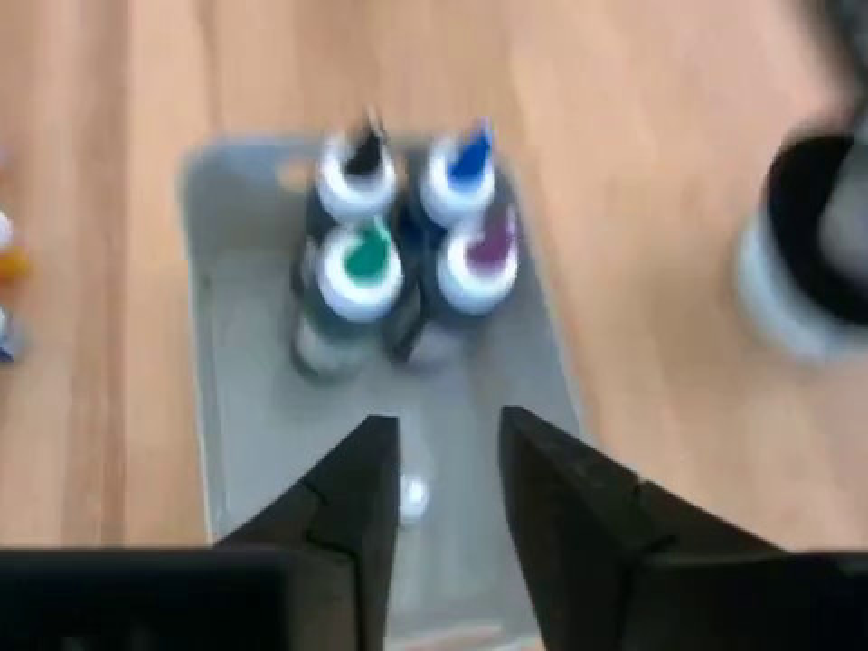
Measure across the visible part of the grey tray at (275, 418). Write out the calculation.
Actual span ≈ 15.8 cm
Edges: (199, 405), (570, 377)
Span in pixels = √((570 - 199)² + (405 - 377)²) = 372 px
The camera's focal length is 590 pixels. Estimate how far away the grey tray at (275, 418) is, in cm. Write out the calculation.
Depth = focal length · actual span / span in pixels = 590 · 15.8 / 372 = 25.1 cm
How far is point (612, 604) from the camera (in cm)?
6.3
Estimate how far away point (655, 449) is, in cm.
31.5
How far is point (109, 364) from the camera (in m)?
0.26
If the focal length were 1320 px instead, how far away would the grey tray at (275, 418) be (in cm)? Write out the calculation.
Depth = focal length · actual span / span in pixels = 1320 · 15.8 / 372 = 56.1 cm
